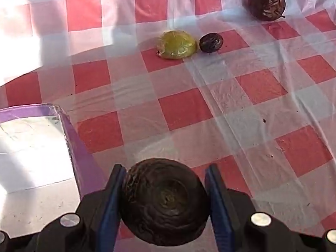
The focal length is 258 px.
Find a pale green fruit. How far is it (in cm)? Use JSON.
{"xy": [176, 45], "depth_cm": 38.1}
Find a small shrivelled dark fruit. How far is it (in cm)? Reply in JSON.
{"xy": [211, 42], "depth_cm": 37.2}
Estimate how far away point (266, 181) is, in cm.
25.1
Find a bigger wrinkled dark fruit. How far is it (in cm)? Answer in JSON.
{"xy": [267, 2], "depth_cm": 40.4}
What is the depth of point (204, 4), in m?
0.433
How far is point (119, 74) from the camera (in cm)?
38.2
